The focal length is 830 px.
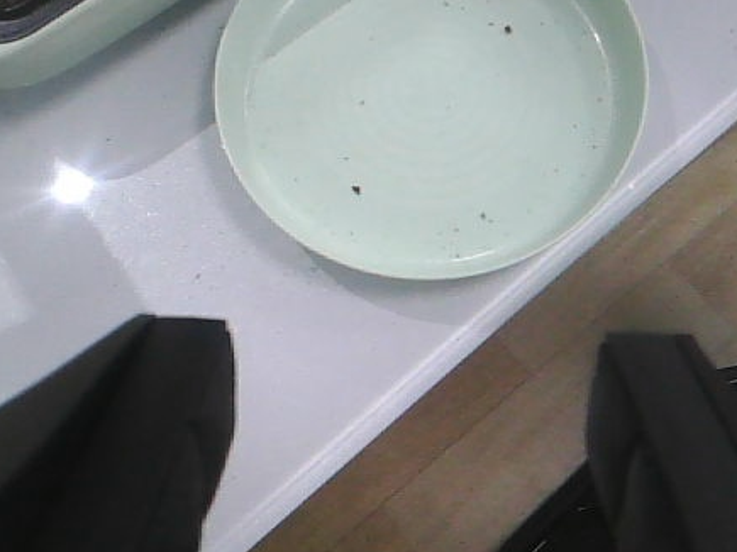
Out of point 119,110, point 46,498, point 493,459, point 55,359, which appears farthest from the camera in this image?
point 493,459

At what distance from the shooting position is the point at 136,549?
7.8cm

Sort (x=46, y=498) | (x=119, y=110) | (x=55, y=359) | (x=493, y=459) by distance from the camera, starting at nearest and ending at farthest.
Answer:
(x=46, y=498), (x=55, y=359), (x=119, y=110), (x=493, y=459)

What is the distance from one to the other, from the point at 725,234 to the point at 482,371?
388 millimetres

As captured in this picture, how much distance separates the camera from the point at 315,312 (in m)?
0.35

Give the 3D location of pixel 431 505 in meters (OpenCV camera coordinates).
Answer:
(0.080, 0.285, 1.073)

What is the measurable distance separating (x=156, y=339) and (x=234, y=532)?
0.798 ft

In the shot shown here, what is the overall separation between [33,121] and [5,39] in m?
0.07

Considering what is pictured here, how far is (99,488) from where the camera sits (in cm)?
8.5

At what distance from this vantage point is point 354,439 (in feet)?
1.11

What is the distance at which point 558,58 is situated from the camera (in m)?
0.36

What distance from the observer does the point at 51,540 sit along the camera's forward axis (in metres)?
0.08

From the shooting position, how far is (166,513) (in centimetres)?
8.6

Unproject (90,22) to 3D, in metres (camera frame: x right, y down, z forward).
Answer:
(-0.111, -0.101, 0.332)

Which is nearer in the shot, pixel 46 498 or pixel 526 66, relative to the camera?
pixel 46 498

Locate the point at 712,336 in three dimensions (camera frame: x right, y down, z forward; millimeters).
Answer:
(454, 79, 1089)

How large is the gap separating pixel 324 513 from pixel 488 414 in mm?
241

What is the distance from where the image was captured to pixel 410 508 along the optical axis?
1.07m

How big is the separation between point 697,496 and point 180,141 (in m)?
0.33

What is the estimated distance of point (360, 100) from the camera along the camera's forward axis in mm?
365

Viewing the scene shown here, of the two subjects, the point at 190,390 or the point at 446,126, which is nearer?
the point at 190,390

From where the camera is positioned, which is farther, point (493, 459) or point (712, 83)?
point (493, 459)

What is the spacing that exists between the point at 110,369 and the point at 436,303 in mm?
253
